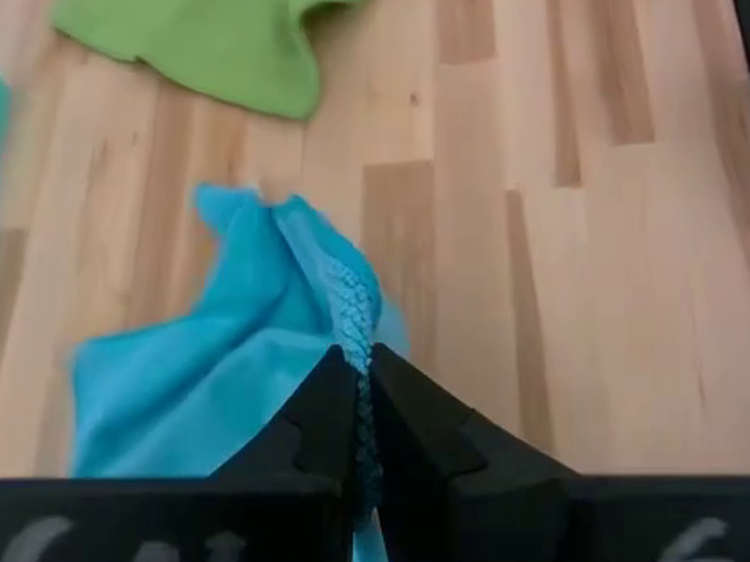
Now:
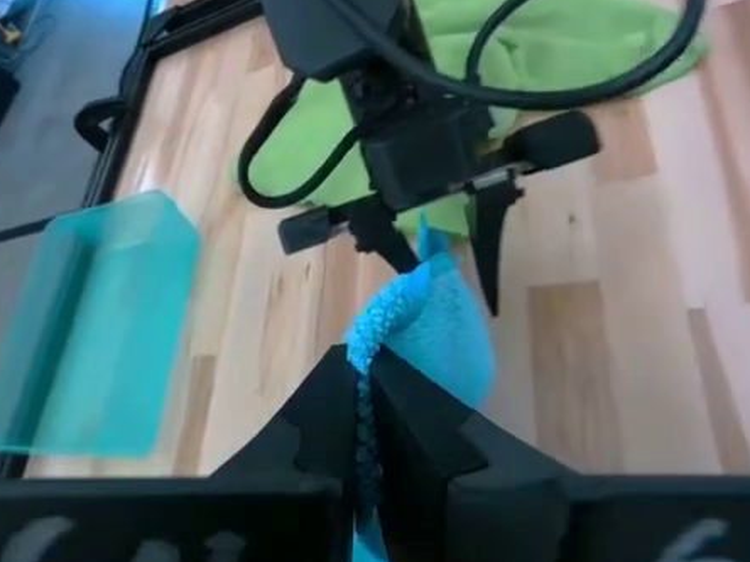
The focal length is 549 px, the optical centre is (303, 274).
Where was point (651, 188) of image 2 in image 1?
[488, 72]
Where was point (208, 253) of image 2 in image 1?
[20, 113]
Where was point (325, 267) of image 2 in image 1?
[156, 134]
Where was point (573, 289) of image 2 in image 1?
[407, 168]
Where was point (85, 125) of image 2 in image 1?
out of view
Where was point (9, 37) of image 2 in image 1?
out of view
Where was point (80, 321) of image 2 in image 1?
out of view
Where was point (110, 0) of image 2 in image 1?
out of view
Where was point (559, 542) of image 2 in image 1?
on the gripper
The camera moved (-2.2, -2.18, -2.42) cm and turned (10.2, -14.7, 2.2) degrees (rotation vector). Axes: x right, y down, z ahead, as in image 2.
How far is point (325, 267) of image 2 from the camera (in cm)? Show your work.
Same point in image 1: (156, 134)
Lens distortion: small
Without the rotation = (156, 134) rotated by (-10.2, 14.7, -2.2) degrees = (299, 241)
Disparity in x = 299 - 325 = -26 px
Pixels from centre = 299 - 303 = -4 px
Depth = (focal length * move right - pixels from centre * move ahead) / disparity = (549 * (-2.2) - (-4) * (-2.42)) / (-26) = (-1207.8 - 9.68) / (-26) = -1217.48 / (-26) = 46.8 cm
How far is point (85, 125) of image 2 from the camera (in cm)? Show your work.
Same point in image 1: out of view, so can't triangulate
Depth ~ 76.0 cm
